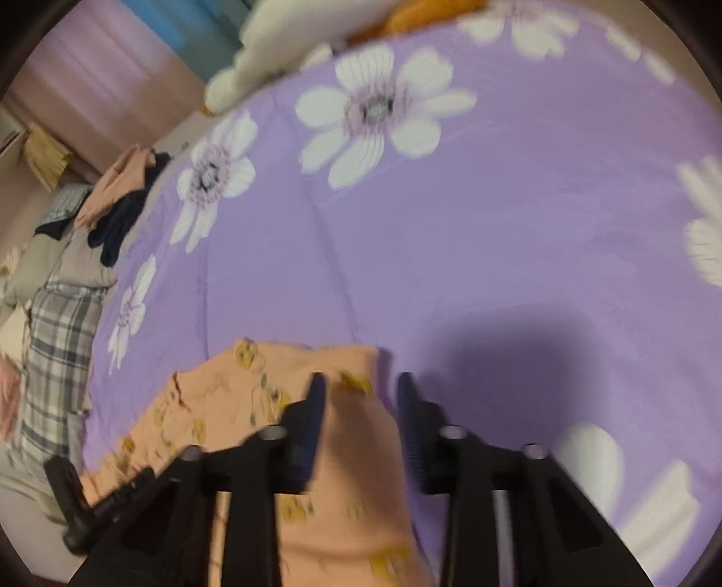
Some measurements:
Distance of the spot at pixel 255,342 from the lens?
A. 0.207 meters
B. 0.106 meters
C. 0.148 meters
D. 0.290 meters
A

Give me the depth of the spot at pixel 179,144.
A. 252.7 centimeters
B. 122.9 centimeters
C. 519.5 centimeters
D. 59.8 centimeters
D

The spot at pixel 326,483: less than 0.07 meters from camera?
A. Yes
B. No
B

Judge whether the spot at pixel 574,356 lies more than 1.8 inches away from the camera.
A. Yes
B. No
A

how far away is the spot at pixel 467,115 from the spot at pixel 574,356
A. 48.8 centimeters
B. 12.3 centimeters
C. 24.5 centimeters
C

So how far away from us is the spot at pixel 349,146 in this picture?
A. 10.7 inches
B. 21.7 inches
A

